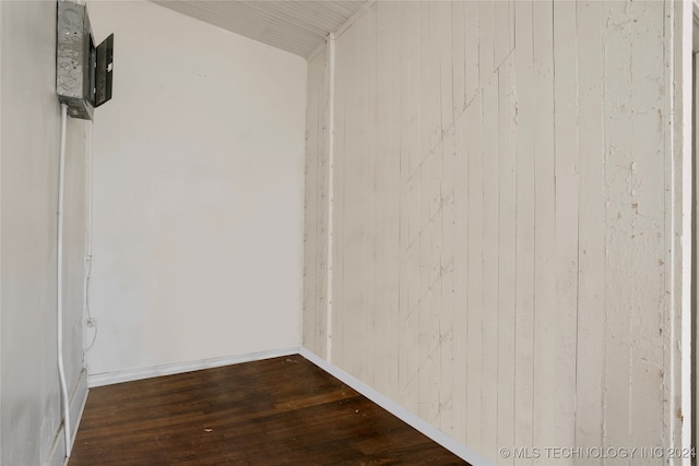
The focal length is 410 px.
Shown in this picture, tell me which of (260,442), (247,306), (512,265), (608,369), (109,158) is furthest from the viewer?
(247,306)

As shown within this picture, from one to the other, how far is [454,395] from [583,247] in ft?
2.98

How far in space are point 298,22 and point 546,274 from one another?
243 centimetres

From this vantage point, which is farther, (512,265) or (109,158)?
(109,158)

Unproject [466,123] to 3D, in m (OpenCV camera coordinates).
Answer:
(0.53, -0.49, 1.84)

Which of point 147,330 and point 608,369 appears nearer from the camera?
point 608,369

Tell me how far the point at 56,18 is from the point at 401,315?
2.06 metres

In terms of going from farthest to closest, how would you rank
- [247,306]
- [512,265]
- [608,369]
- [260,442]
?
[247,306] → [260,442] → [512,265] → [608,369]

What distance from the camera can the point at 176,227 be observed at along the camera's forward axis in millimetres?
2908

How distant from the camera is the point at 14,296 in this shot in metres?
1.13

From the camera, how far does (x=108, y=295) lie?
8.79 ft

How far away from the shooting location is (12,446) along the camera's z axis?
1097 mm

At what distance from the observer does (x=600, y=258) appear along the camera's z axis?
1350 mm

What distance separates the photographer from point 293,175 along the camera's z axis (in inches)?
132

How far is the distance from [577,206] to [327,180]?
6.15ft

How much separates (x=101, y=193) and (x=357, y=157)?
170cm

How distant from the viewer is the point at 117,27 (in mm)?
2699

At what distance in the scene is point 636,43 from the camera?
1253 mm

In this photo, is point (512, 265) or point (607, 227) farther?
point (512, 265)

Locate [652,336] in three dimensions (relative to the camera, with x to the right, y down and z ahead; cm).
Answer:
(90, 31, 121)

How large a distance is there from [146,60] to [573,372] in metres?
3.08

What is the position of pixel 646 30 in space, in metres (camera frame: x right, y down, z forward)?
(0.90, -0.62, 1.23)

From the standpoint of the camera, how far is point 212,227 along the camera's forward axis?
303 cm
